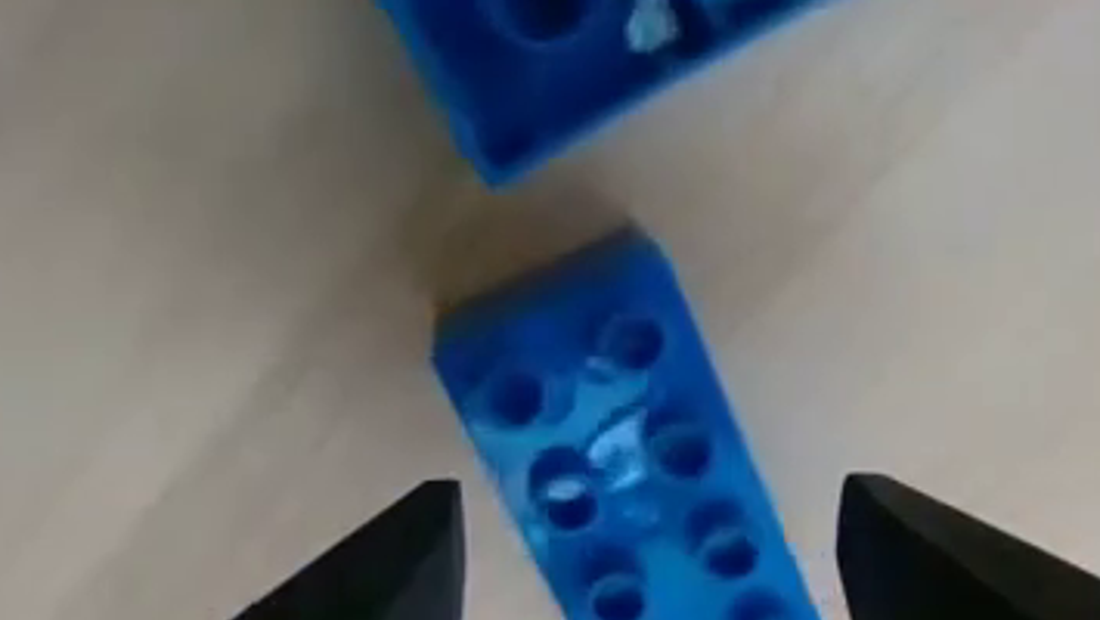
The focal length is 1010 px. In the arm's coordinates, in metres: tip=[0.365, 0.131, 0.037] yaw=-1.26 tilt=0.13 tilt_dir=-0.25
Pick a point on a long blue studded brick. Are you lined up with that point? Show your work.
Long blue studded brick: at (571, 364)
Going straight down, the gripper lands at: (615, 477)
Error right in the image ≈ -0.006 m
Error up in the image ≈ 0.015 m
Image right, in the arm's axes = (cos(yaw), sin(yaw)) = (cos(-1.26), sin(-1.26)) = (0.306, -0.952)
Image up, in the arm's axes = (-sin(yaw), cos(yaw)) = (0.952, 0.306)
Move = error right × image right + error up × image up = -0.006 × (0.306, -0.952) + 0.015 × (0.952, 0.306) = (0.012, 0.010) m
New position = tip + move = (0.365, 0.131) + (0.012, 0.010) = (0.377, 0.141) m
Distance to move = √(0.012² + 0.010²) = 0.016 m
Lined up (within 0.02 m)? 0.016 < 0.02, so yes
